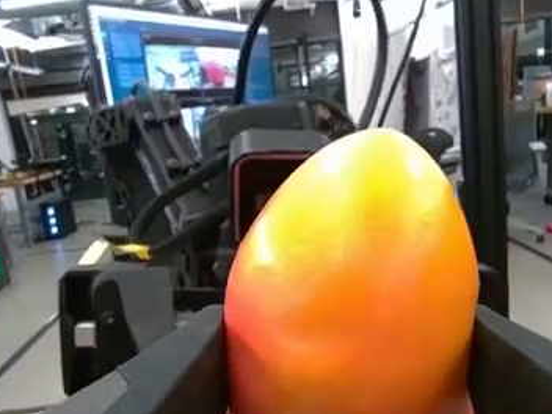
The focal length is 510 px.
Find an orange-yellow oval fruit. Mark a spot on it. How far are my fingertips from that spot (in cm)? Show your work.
Where the fingertips would meet: at (341, 335), depth: about 11.0 cm
Orange-yellow oval fruit: at (355, 279), depth: about 8.5 cm
Forward = object depth - fingertip depth = 8.5 - 11.0 = -2.5 cm
Right of the fingertips: about 0.0 cm
Down from the fingertips: about -1.3 cm
Straight-line distance = sqrt(forward^2 + right^2 + down^2) = sqrt((-2.5)^2 + 0.0^2 + (-1.3)^2) = 2.8 cm
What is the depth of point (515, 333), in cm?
8.9
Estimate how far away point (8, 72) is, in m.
5.498
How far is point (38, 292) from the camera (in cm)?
435.2
